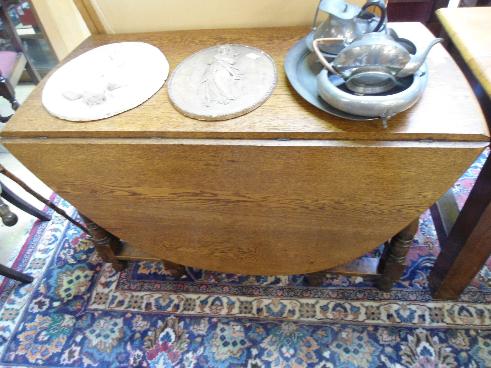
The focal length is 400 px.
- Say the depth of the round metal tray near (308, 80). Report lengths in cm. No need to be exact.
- Estimated at 93 centimeters.
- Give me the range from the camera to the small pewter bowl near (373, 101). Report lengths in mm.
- Approximately 780 millimeters.
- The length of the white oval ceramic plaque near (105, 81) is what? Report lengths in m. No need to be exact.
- It measures roughly 0.33 meters.
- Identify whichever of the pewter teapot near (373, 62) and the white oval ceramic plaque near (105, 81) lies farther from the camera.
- That's the white oval ceramic plaque.
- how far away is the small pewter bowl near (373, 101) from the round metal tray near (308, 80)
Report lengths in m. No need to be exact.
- Straight line: 0.20 meters.
